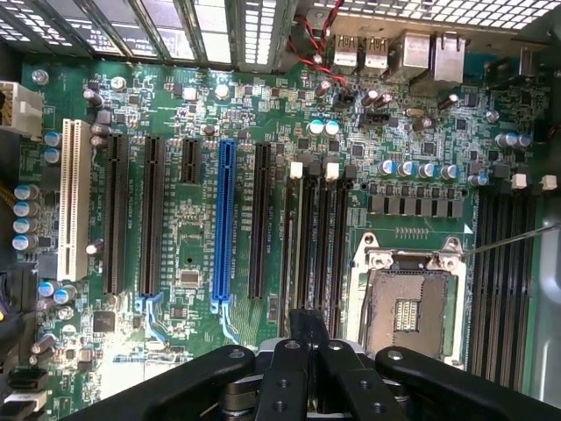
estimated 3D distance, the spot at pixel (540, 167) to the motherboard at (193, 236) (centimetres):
22.6
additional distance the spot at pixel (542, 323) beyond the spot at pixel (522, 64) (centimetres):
3.0
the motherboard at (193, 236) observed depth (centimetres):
20.2
